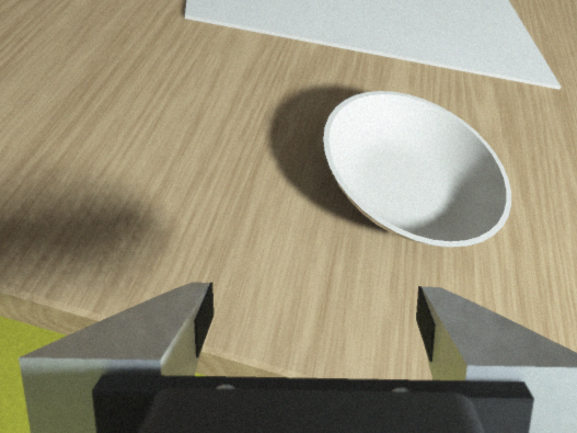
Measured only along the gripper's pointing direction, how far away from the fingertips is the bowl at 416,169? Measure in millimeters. Around 155 millimetres forward.
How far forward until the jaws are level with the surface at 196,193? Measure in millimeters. Around 102 millimetres to go.
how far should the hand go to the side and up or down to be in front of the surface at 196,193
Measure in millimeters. Move 59 millimetres to the left and 0 millimetres up to align with the surface at 196,193.
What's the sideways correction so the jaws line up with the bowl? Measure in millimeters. 58 millimetres to the right or so.
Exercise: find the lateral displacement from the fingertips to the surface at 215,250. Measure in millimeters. Probably 46 millimetres to the left.
